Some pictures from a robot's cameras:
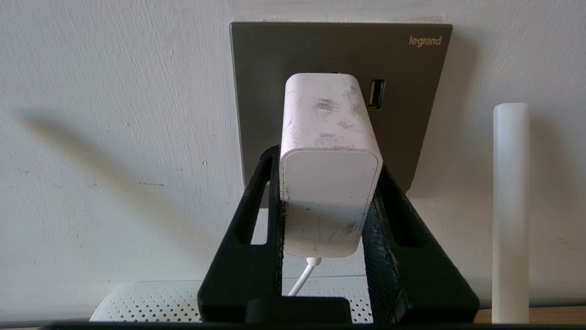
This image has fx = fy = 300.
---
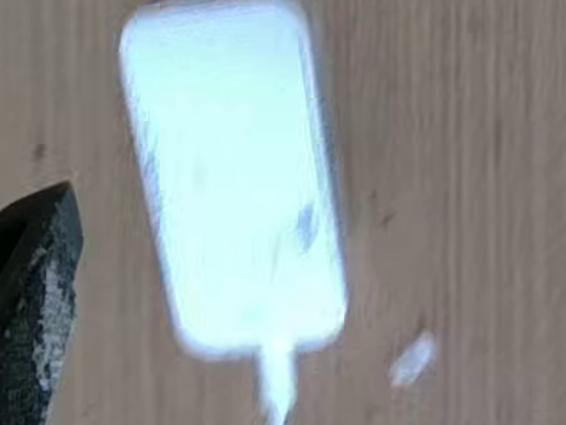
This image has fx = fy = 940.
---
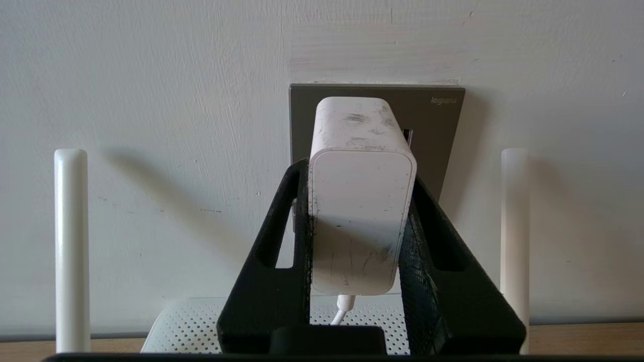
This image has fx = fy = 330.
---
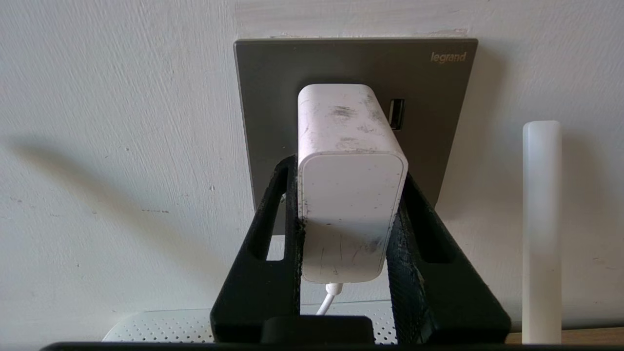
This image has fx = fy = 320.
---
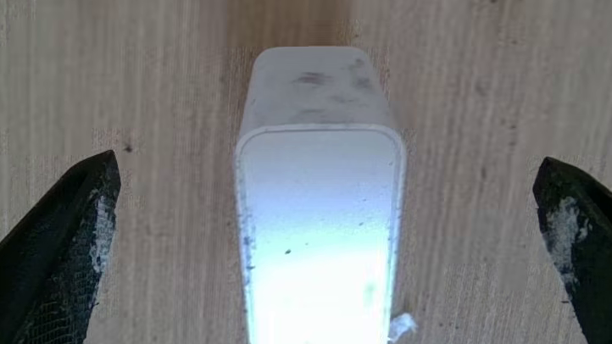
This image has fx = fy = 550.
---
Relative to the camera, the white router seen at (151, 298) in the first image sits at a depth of 0.190 metres.
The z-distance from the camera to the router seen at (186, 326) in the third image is 0.227 metres.
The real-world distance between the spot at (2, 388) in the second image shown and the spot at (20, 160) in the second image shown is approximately 0.153 metres.
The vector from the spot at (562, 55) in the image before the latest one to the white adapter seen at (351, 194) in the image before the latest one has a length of 0.105 metres.
